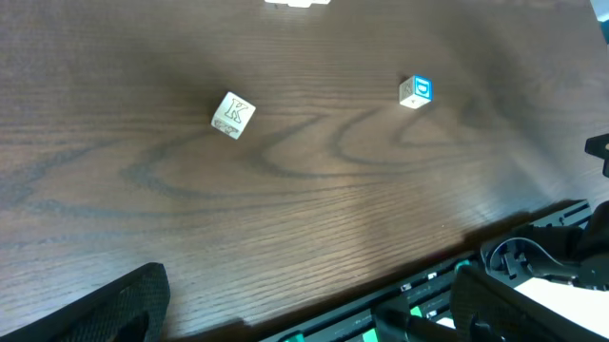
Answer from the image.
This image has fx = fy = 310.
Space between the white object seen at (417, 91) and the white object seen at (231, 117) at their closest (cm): 21.3 centimeters
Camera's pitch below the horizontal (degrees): 65°
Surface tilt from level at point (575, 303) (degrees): 1°
